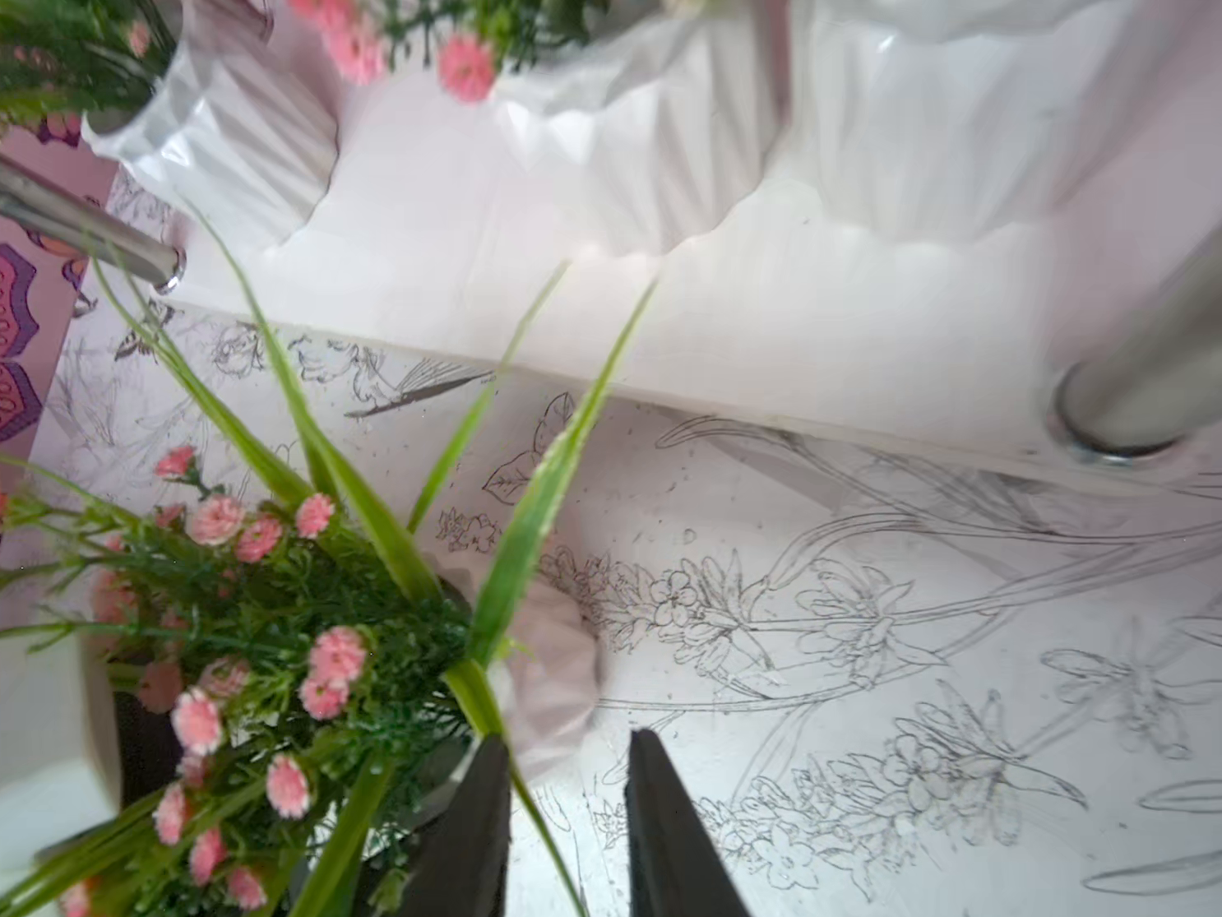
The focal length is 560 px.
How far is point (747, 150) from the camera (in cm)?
18.6
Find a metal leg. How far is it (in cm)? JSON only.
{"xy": [1141, 390], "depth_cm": 12.1}
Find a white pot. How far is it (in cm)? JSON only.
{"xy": [226, 143], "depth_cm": 26.4}
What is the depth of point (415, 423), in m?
0.33
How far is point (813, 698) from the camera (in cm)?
21.6
